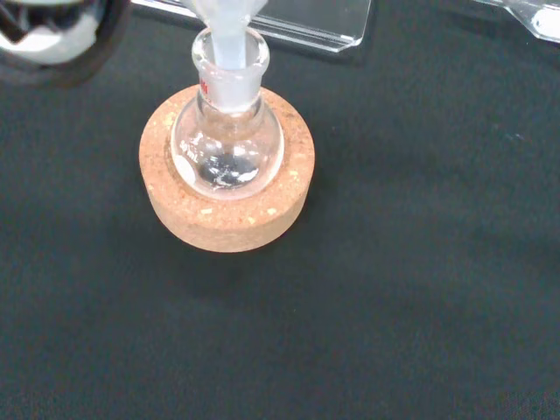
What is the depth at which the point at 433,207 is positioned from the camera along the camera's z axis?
270 mm

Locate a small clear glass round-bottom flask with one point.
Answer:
(227, 148)

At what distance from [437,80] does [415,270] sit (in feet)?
0.387

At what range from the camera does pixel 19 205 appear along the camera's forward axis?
24.9cm

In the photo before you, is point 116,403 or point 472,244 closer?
point 116,403

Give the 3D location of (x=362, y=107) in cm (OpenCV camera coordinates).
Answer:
(4.4, -5.7, 29.3)

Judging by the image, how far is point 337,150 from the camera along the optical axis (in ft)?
0.917

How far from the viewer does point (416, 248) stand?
260 mm

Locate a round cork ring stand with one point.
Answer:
[229, 225]

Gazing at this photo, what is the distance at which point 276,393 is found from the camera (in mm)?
225

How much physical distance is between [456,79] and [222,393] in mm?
213

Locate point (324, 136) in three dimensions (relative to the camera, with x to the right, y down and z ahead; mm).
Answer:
(22, -40, 282)

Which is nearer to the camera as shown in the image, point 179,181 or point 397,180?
point 179,181

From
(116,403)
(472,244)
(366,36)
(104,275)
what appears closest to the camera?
(116,403)

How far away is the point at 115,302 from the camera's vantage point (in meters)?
0.234

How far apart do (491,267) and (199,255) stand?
0.140 m

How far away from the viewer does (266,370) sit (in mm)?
228

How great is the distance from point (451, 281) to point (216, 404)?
0.121m

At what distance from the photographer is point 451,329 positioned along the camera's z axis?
244 mm
